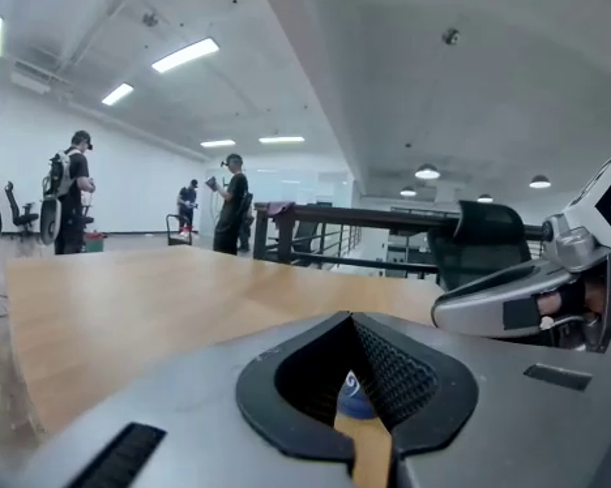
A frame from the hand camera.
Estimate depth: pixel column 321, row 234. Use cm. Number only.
221.2
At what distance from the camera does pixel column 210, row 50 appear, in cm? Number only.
166.9
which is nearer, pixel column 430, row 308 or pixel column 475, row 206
pixel column 430, row 308
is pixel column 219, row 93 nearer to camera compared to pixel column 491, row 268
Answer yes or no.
No
